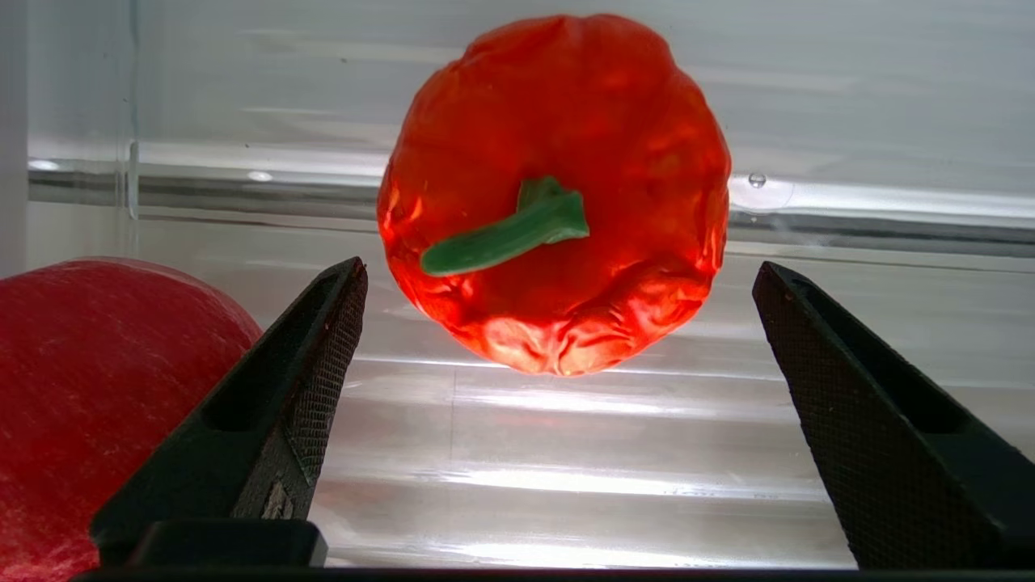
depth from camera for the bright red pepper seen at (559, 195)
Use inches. 3.7
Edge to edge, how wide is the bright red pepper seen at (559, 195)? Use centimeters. 7.4
